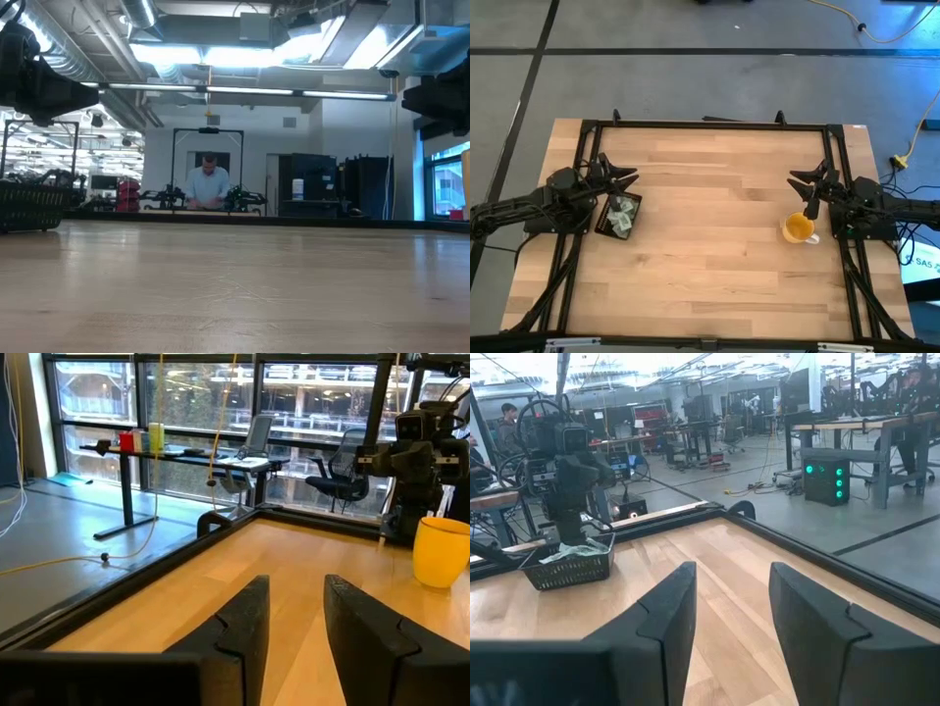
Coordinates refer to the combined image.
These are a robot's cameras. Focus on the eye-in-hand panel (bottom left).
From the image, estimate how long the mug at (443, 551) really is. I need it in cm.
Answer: Roughly 12.6 centimeters at its longest.
